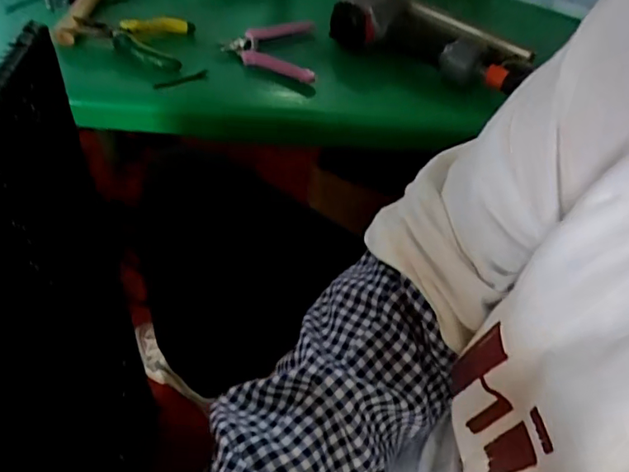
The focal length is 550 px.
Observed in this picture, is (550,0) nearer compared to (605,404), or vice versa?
(605,404)

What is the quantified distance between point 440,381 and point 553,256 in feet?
0.428

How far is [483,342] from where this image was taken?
0.266m

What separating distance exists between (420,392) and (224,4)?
0.696 metres

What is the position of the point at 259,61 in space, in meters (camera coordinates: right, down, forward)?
(-0.065, -0.206, 0.648)

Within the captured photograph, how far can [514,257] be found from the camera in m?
0.268

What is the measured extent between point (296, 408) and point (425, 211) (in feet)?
0.421

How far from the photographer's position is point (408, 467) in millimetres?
348

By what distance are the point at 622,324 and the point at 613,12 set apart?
0.122 meters

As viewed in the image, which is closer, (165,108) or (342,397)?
(342,397)

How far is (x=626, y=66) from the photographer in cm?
20.8

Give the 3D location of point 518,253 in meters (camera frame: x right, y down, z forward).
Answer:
(0.099, 0.009, 0.266)

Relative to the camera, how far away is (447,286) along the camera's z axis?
291 millimetres

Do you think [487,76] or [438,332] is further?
[487,76]

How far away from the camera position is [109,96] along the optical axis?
0.607m

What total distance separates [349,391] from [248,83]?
0.446 m

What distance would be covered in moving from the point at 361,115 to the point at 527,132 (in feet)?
1.245

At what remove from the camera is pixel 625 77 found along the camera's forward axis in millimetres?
208

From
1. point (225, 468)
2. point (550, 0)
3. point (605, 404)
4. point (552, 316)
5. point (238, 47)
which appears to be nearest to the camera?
point (605, 404)

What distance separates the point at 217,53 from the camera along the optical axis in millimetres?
654

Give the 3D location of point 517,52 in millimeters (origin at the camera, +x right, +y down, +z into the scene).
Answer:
(253, -228, 685)

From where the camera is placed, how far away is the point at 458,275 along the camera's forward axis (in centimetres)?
28.7

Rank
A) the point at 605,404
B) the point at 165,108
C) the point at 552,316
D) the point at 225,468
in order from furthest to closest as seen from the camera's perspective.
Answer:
the point at 165,108 > the point at 225,468 > the point at 552,316 > the point at 605,404
